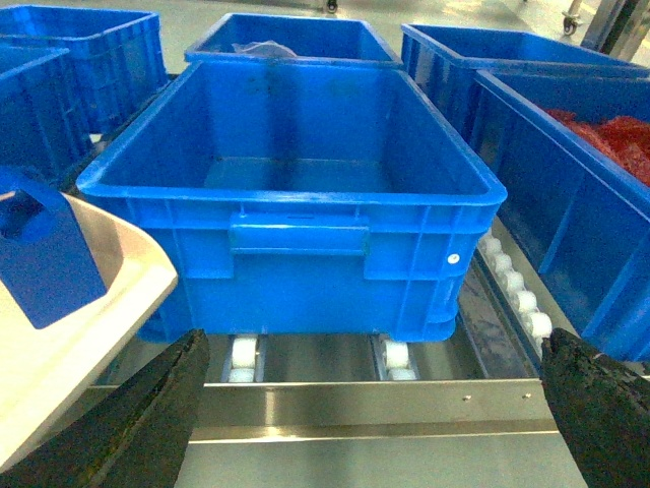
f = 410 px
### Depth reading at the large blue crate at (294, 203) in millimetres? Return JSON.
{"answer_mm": 286}

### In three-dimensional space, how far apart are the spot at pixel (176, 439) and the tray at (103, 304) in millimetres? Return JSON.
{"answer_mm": 224}

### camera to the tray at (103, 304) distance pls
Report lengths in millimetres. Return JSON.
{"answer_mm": 273}

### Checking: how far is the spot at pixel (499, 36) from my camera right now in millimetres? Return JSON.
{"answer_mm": 989}

